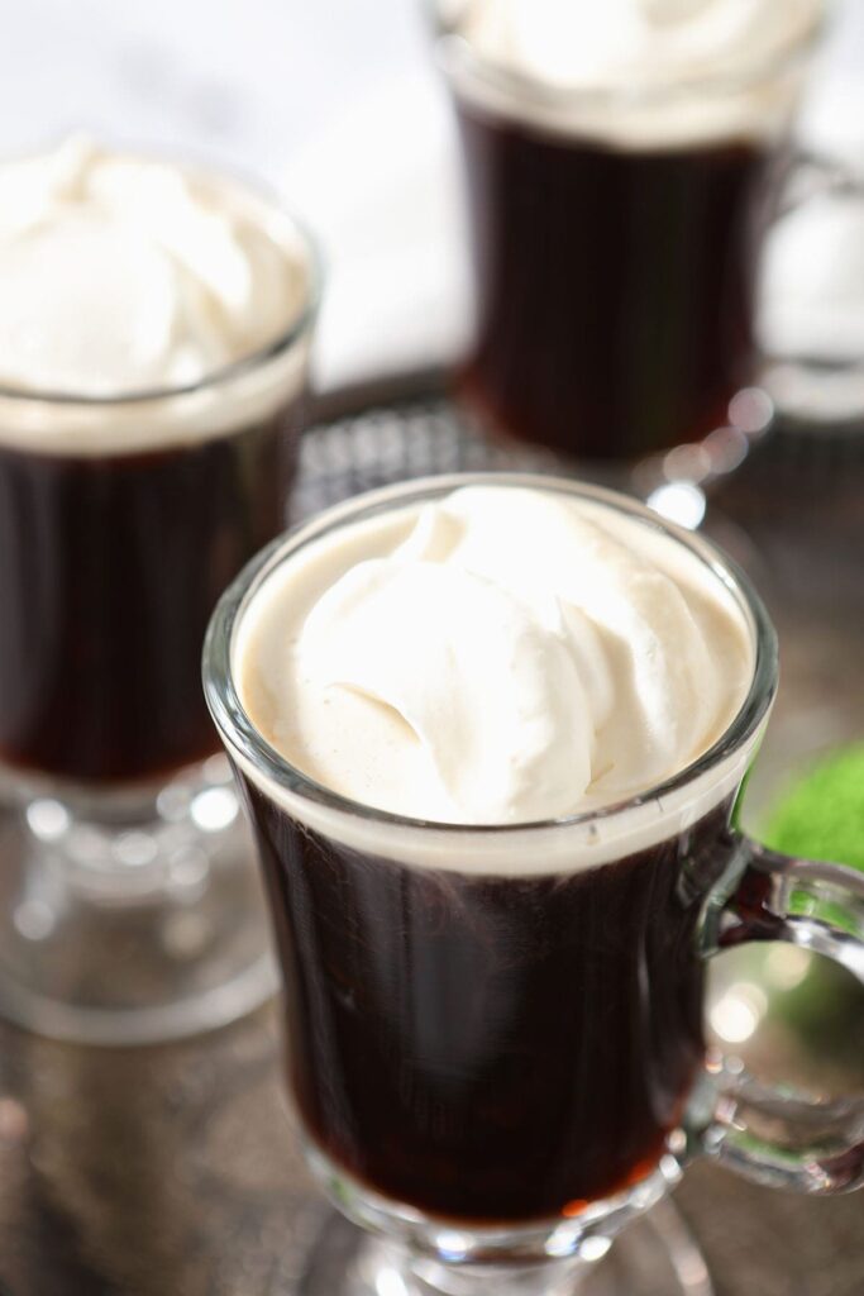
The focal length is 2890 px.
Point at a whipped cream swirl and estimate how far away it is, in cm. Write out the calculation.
Position in the image: (492, 660)
Opposite edges: (239, 667), (749, 652)
Apparent size = sqrt((749 - 239)^2 + (667 - 652)^2) = 510 px
Physical size ≈ 6.6 cm
Distance = focal length * physical size / apparent size = 2890 * 6.6 / 510 = 37.4 cm
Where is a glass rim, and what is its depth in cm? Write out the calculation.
Position in the image: (435, 487)
Opposite edges: (203, 662), (773, 647)
Apparent size = sqrt((773 - 203)^2 + (662 - 647)^2) = 570 px
Physical size ≈ 7.6 cm
Distance = focal length * physical size / apparent size = 2890 * 7.6 / 570 = 38.5 cm
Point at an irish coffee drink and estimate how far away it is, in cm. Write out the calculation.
Position in the image: (483, 920)
Opposite edges: (493, 490), (493, 1227)
Apparent size = 1227 - 490 = 737 px
Physical size ≈ 9.7 cm
Distance = focal length * physical size / apparent size = 2890 * 9.7 / 737 = 38.0 cm
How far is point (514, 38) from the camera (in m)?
0.53
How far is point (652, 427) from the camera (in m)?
0.56
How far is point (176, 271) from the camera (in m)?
0.46
